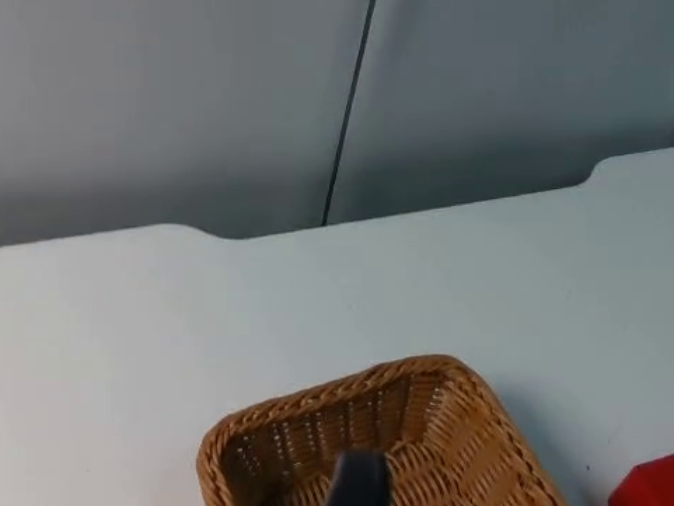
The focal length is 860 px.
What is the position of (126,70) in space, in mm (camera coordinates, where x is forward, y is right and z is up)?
(623, -151, 131)

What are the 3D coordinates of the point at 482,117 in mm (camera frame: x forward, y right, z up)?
(788, 133, 125)

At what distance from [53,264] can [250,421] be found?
0.238 metres

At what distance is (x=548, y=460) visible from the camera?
0.611 meters

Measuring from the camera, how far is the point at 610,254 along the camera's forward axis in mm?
767

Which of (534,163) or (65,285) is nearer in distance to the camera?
(65,285)

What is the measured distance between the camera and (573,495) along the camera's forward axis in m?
0.594

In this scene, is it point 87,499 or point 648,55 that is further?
point 648,55

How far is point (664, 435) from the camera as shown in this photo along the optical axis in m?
0.641

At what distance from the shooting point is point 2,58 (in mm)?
584

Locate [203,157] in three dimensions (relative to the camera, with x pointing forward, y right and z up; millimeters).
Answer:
(714, -110, 79)

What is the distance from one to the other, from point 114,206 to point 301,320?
7.59 inches

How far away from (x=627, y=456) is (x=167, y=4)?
0.455m

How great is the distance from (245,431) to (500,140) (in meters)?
0.430

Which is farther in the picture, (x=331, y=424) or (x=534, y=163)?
(x=534, y=163)

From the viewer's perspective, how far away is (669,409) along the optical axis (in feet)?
2.156

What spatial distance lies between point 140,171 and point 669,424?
457 mm

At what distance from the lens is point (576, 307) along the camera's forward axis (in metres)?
0.715

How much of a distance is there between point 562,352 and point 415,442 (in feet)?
0.527

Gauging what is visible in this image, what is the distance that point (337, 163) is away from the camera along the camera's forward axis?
770mm

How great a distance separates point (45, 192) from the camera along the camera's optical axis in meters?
0.686
